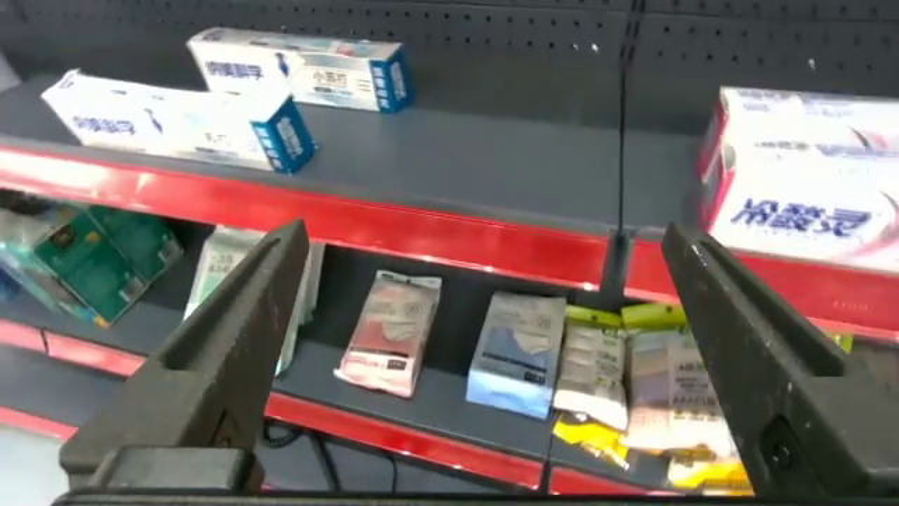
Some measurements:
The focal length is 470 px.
Looking at this photo, what's the depth of the white-and-blue box at pixel (520, 343)? Roughly is fine. Say it as you would aloud. Answer: Sixty-nine centimetres.
Can I get the width of the white-and-blue box at pixel (520, 343)? Roughly is fine. Say it as you would aloud. Answer: Twelve centimetres.
